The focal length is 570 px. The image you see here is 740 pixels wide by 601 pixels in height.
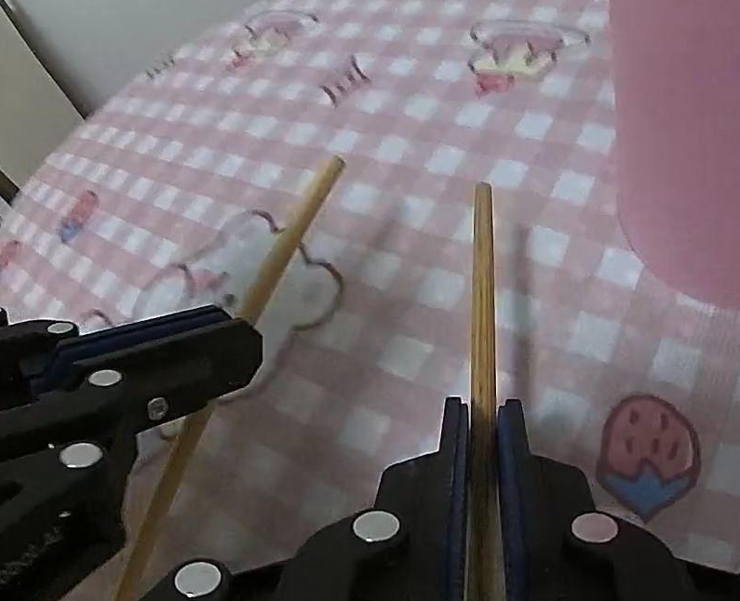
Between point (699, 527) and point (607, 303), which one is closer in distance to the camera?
point (699, 527)

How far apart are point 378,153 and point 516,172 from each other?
55 millimetres

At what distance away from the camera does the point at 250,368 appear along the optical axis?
5.77 inches

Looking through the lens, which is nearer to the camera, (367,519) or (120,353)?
(367,519)

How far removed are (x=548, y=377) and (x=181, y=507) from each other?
11.7 centimetres

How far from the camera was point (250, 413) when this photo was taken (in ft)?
0.569

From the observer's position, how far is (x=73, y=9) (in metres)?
1.203

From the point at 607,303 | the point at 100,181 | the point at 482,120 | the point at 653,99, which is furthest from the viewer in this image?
the point at 100,181

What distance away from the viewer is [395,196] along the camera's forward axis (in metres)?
0.198

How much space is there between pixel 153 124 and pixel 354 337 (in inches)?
7.66

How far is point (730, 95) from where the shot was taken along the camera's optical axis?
84 millimetres

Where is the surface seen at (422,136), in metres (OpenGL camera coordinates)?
(0.019, 0.062, -0.210)

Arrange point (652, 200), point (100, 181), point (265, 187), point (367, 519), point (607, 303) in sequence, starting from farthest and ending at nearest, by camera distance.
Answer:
point (100, 181) > point (265, 187) > point (607, 303) > point (652, 200) > point (367, 519)

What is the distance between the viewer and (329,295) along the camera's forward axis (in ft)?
0.610

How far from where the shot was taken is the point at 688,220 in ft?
0.399

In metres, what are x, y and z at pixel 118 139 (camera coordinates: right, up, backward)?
(-0.145, 0.087, -0.295)

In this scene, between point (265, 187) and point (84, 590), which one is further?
point (265, 187)

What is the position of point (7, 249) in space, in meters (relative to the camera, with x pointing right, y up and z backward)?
(-0.212, 0.026, -0.285)

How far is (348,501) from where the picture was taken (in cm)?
14.8

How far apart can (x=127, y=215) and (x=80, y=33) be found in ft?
4.498

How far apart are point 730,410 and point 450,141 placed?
13.3cm

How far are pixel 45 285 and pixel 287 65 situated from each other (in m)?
0.162

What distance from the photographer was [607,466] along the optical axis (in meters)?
0.129
